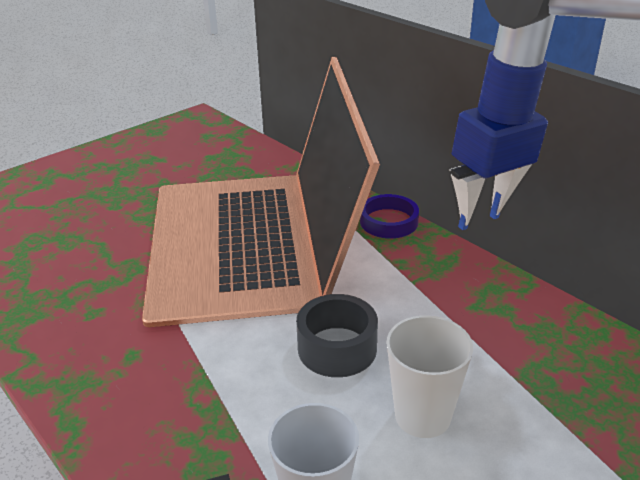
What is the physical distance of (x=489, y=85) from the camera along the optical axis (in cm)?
70.0

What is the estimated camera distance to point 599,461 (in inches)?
28.52

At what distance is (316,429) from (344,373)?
154mm

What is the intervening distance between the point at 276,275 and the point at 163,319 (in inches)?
6.58

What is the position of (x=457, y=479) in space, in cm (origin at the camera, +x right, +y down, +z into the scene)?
(14.0, 24.4, 71.0)

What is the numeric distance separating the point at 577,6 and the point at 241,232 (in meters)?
0.61

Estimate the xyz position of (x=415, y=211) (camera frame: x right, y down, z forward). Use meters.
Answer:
(0.149, -0.044, 1.089)

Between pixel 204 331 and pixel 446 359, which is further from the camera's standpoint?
pixel 204 331

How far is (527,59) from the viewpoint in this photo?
26.38 inches

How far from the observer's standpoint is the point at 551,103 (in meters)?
1.04

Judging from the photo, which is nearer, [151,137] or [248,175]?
[248,175]

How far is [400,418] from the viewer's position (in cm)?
75.4

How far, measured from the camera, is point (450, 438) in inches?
29.63

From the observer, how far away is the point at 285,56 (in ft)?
4.90

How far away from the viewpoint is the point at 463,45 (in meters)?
1.12

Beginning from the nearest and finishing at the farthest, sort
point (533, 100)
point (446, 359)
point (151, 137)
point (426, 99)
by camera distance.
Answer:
point (533, 100)
point (446, 359)
point (426, 99)
point (151, 137)

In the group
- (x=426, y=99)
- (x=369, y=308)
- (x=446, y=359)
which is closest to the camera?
(x=446, y=359)

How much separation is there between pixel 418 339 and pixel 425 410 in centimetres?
8.0

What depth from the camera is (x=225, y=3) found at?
4.33 meters

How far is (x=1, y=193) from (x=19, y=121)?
194.1cm

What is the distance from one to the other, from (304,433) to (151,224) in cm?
55.0

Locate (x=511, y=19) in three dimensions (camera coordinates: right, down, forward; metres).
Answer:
(0.177, -0.204, 0.645)
